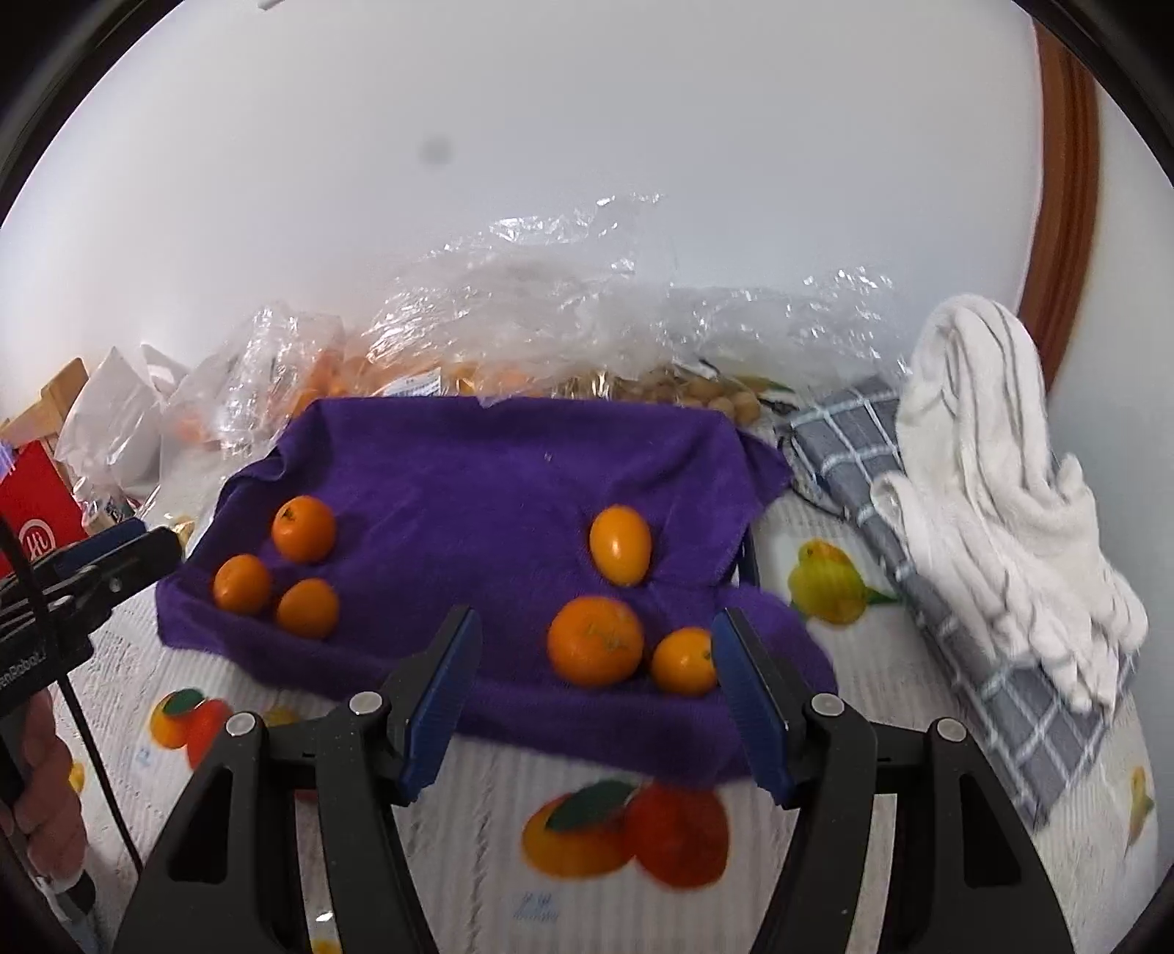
1. To look directly at the white towel seen at <982, 453>, should a person sharing the camera's viewpoint turn right or left?
a. left b. right
b
2. Suppose two grippers wait at opposite side edges of the image. Which one, left or right, has the longer reach to the grey checked cloth seen at <959, 651>?
a. left b. right
a
3. To slide the grey checked cloth seen at <959, 651> away from the centre of the photo, which side of it should you push on, right or left?
a. right b. left
b
